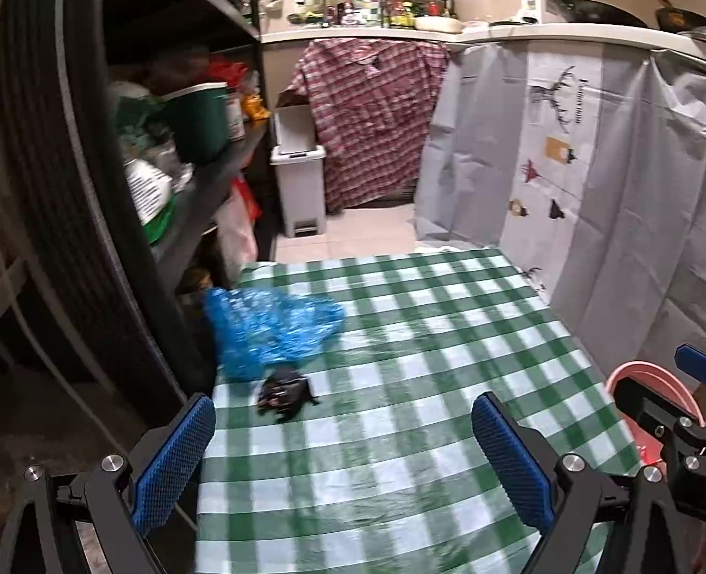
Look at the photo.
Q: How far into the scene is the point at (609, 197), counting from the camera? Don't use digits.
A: Fifty-two centimetres
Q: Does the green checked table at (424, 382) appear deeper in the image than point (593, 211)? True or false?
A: False
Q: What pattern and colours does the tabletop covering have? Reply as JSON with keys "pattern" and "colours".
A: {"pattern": "checked", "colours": ["green", "white"]}
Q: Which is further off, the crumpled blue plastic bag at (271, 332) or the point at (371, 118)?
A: The point at (371, 118)
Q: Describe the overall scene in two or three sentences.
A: A table with a green and white checked cover fills the middle of a cluttered, kitchen-like room, with a crumpled blue plastic bag and a small dark object near its left edge. Dark shelves full of assorted items stand on the left, and a counter hung with grey sheeting and a red plaid cloth runs along the back and right. Gripper fingers with blue pads show at the bottom and right edge.
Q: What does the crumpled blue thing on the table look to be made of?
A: Thin translucent plastic
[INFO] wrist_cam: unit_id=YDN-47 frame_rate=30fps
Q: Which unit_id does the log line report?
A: The log line reports unit_id YDN-47.
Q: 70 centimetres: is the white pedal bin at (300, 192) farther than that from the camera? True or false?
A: True
